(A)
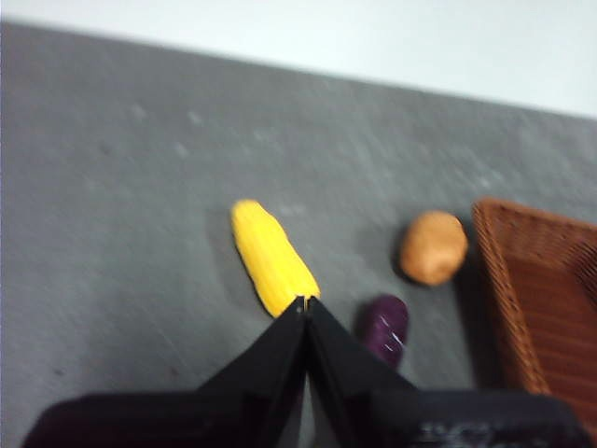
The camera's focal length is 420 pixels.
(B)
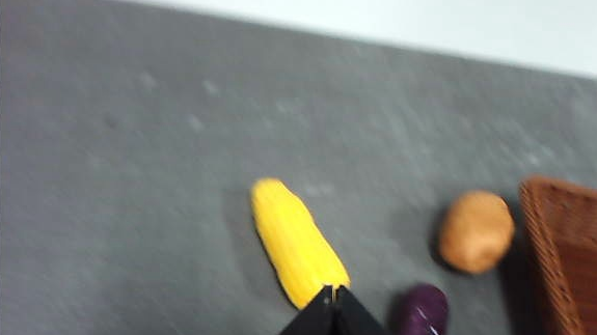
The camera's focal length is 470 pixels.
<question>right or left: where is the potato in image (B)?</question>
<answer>right</answer>
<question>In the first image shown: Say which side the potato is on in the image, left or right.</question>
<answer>right</answer>
